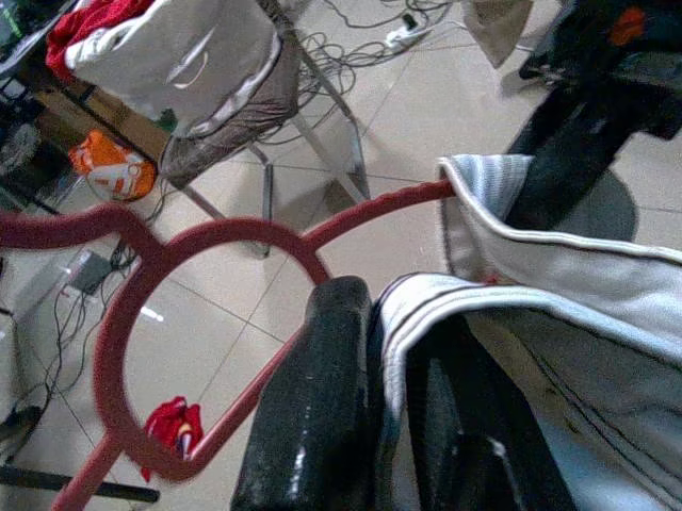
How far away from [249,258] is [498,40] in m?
0.924

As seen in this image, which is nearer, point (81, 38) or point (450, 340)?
point (450, 340)

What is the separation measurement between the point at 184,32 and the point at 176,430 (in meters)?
0.939

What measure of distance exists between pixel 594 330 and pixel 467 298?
0.067 ft

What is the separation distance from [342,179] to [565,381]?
1055mm

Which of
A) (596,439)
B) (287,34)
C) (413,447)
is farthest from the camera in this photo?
(287,34)

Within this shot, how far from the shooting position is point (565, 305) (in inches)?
2.61

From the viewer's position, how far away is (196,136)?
3.331ft

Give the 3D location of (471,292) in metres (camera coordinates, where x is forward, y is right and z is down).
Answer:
(0.069, 0.020, 0.006)

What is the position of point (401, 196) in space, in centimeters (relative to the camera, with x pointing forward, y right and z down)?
(13.8, 1.8, -1.9)

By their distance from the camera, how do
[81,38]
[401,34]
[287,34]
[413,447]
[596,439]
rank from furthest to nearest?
[401,34] → [287,34] → [81,38] → [596,439] → [413,447]

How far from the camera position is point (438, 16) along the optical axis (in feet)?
5.001

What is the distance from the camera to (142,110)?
974mm

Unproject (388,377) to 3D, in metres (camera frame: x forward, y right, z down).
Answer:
(0.065, 0.007, 0.019)

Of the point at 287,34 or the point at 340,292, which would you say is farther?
the point at 287,34

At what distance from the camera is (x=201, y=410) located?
113.5cm

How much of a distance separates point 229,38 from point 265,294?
0.663m

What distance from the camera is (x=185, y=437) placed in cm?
107.6

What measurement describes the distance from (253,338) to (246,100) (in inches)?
24.21

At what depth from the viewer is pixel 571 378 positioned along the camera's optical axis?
9.0 cm

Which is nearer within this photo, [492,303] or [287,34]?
[492,303]

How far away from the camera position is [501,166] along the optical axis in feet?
0.484

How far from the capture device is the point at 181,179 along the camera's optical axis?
3.456ft
